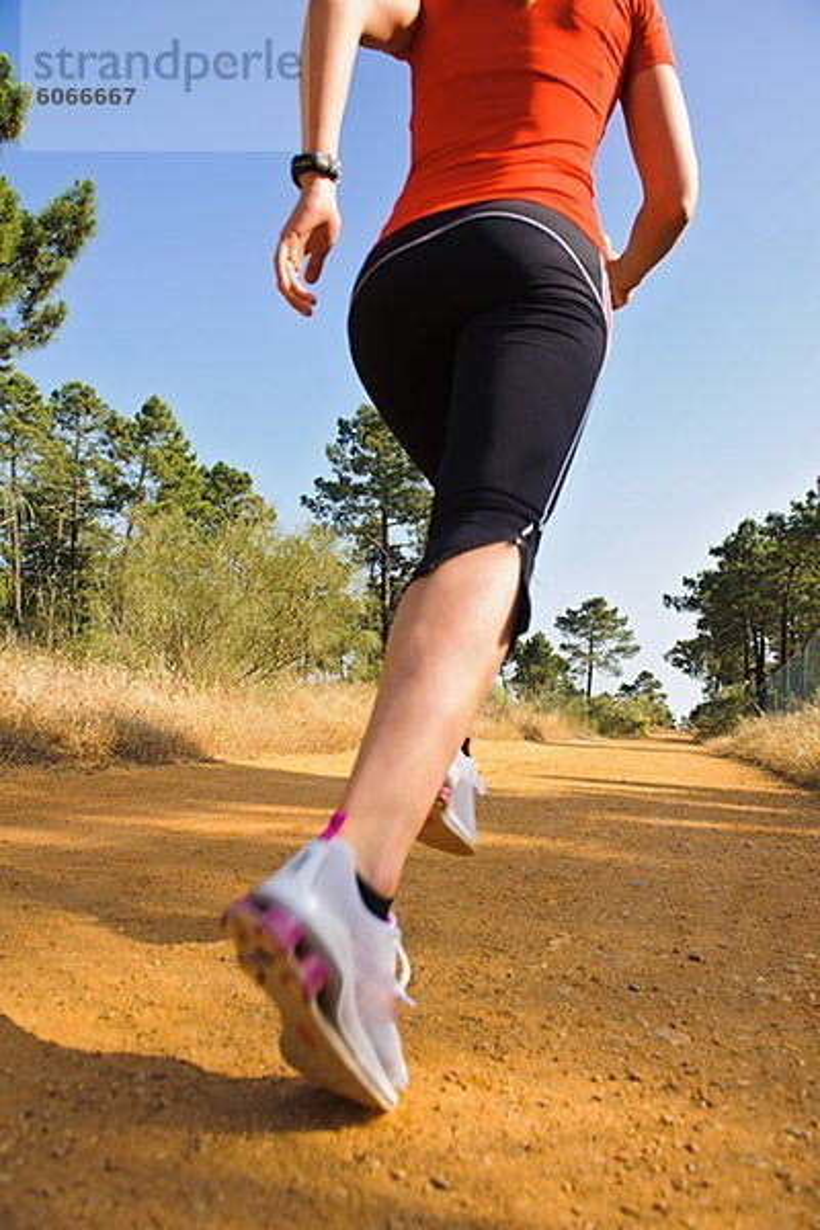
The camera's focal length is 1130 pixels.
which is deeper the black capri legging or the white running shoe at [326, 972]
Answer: the black capri legging
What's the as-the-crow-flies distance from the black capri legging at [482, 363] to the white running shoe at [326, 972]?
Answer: 25.4 in
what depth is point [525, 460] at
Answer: Around 47.1 in.
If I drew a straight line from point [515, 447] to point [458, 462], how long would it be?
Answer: About 2.5 in.
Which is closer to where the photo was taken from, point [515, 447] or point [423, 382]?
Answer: Pretty sure it's point [515, 447].
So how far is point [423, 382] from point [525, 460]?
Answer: Just about 9.8 in.
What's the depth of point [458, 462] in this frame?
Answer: Roughly 47.3 in.
